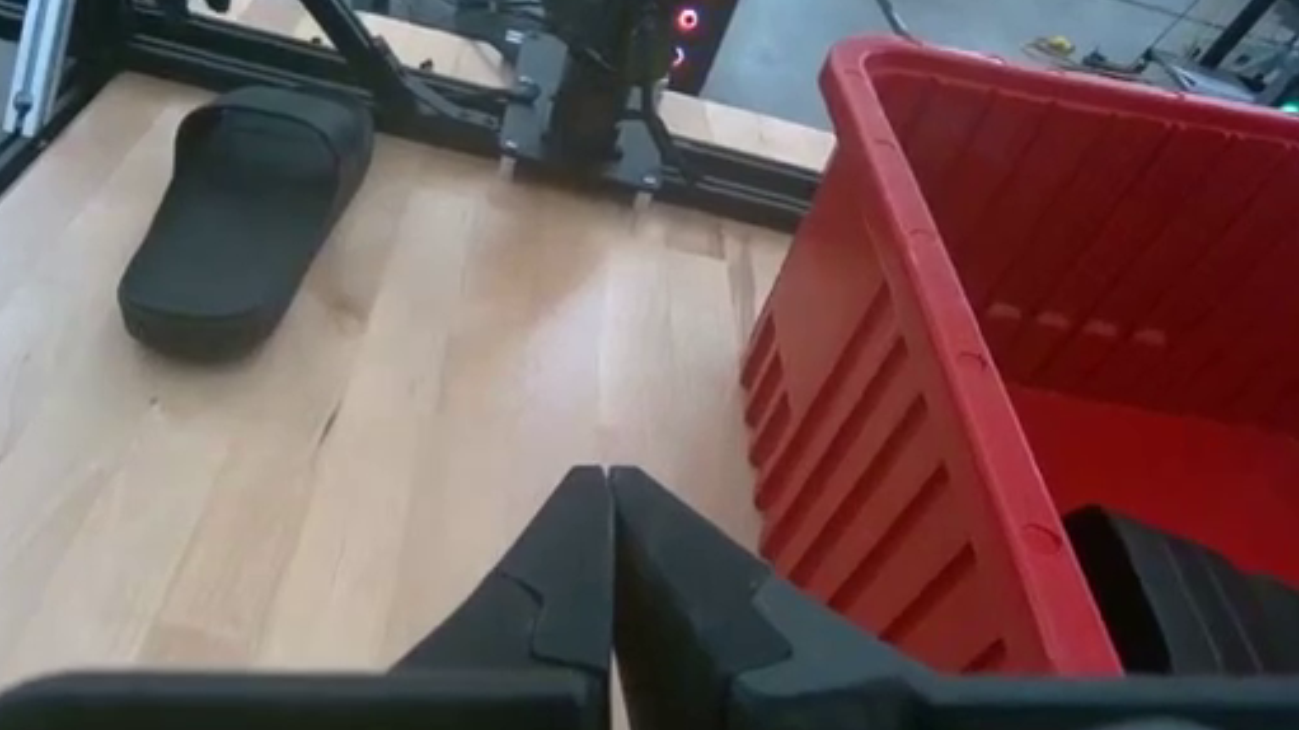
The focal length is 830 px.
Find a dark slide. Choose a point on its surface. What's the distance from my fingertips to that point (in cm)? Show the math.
Where the fingertips would meet: at (611, 523), depth ≈ 10.9 cm
Dark slide: at (273, 146), depth ≈ 49.5 cm
Forward = object depth − fingertip depth = 49.5 − 10.9 = 38.6 cm
Right of the fingertips ≈ -16.5 cm
Down from the fingertips ≈ -16.0 cm
Distance = √(forward² + right² + down²) = √(38.6² + (-16.5)² + (-16.0)²) = 44.9 cm
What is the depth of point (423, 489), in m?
0.423
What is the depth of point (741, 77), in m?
2.974
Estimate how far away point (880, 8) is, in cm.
375.2
